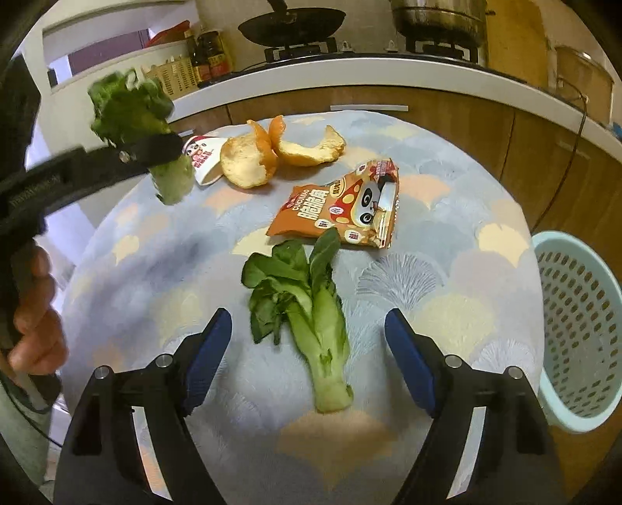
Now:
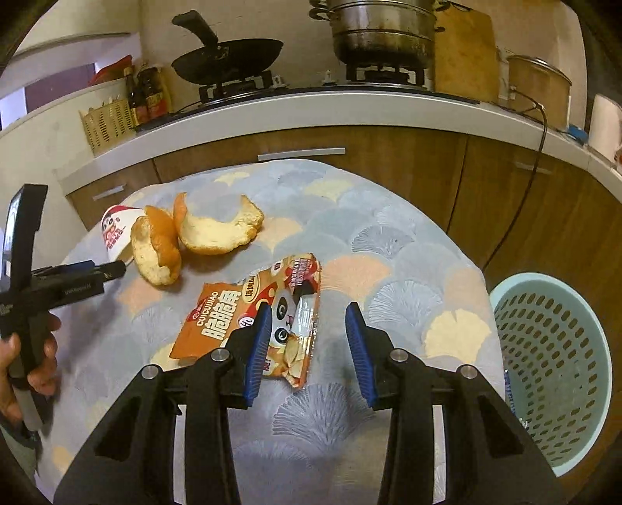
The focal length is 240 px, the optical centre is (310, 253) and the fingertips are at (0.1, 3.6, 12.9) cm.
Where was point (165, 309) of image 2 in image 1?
[255, 206]
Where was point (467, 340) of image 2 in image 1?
[511, 246]
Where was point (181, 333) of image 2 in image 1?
[277, 218]
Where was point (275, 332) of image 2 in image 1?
[361, 216]
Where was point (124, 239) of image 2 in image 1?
[213, 159]
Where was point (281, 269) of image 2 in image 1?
[366, 169]
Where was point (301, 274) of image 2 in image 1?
[383, 169]
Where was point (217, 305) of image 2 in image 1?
[309, 198]
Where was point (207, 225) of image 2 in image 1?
[295, 147]
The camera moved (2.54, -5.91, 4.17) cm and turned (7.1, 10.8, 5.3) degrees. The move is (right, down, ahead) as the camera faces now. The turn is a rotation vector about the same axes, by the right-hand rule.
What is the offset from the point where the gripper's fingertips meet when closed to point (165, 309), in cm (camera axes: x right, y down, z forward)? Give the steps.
Same point in image 1: (255, 206)
Lens distortion: too large to triangulate
Depth ≈ 17.2 cm
Right of the camera ≈ -12.3 cm
Down from the camera ≈ 4.8 cm
Offset = (right, down, depth) - fingertips = (-12.3, 4.8, 17.2) - (0.1, 3.6, 12.9) = (-12.4, 1.2, 4.3) cm
Would the fingertips close on that exact spot? no
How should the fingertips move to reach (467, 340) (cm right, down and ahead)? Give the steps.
Same point in image 1: (511, 246)
Lens distortion: too large to triangulate
Depth ≈ 12.9 cm
Right of the camera ≈ 10.6 cm
Down from the camera ≈ 6.0 cm
Offset = (right, down, depth) - fingertips = (10.6, 6.0, 12.9) - (0.1, 3.6, 12.9) = (10.5, 2.4, 0.0) cm
Would the fingertips close on that exact spot? no
